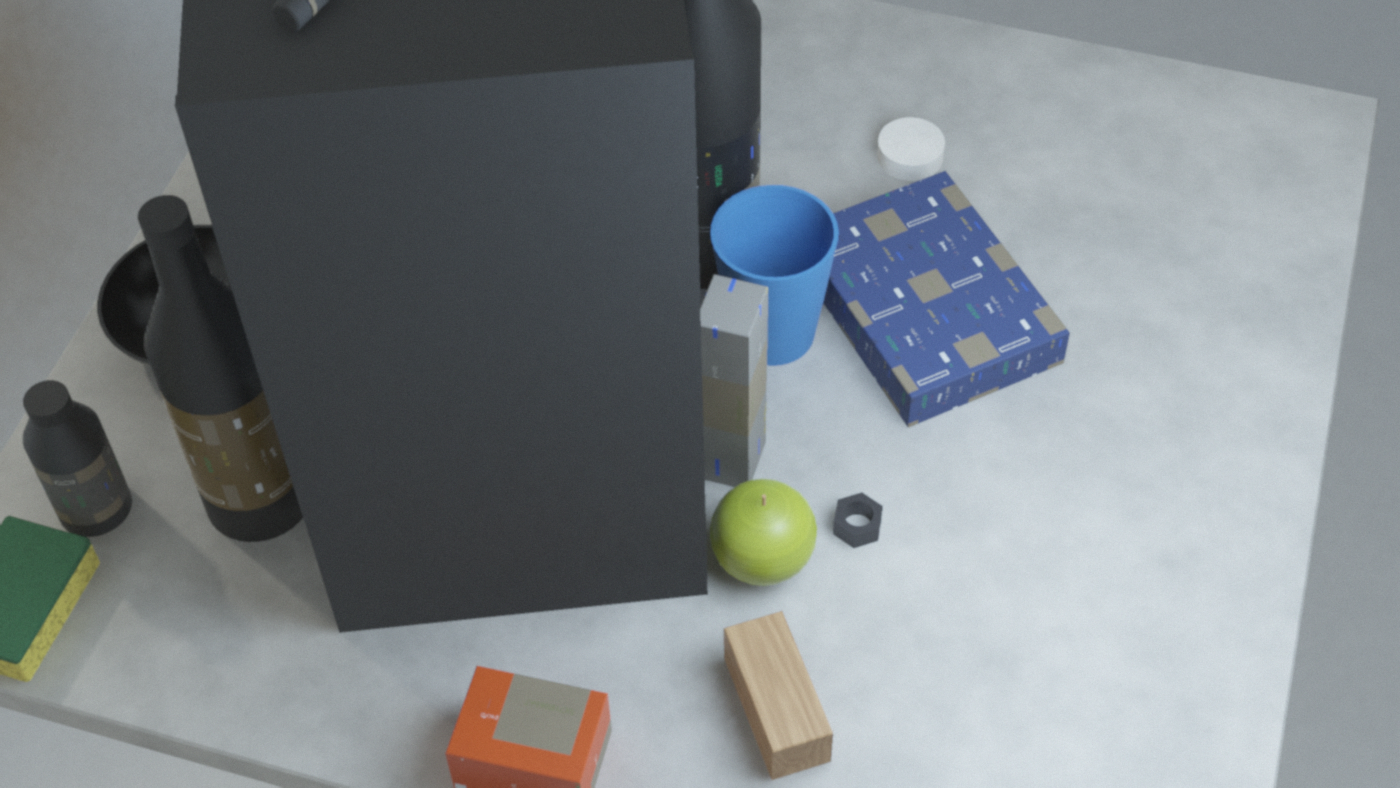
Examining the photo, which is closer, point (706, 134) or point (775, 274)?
point (706, 134)

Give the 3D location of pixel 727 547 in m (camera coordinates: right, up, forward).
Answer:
(0.018, -0.102, 1.360)

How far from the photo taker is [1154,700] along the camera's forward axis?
1340 mm

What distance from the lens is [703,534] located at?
52.51 inches

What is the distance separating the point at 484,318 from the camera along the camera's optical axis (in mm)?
1134

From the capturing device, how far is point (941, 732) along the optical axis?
1.329 m

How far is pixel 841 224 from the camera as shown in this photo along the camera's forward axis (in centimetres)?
154.5

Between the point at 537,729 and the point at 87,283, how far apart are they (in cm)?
154.8

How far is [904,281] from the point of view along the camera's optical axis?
1.510 metres

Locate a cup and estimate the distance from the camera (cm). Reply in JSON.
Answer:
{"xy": [779, 248], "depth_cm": 150.7}

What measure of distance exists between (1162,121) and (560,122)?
784 mm

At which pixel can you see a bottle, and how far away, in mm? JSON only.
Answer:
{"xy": [74, 461], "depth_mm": 1363}

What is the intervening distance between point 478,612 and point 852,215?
42.5cm

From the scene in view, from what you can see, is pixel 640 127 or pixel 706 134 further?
pixel 706 134

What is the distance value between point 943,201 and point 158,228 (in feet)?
2.035

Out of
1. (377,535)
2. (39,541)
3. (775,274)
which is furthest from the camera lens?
(775,274)

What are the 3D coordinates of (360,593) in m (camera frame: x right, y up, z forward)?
(-0.224, -0.132, 1.345)

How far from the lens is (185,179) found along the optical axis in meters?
1.636

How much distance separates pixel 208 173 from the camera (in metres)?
1.020
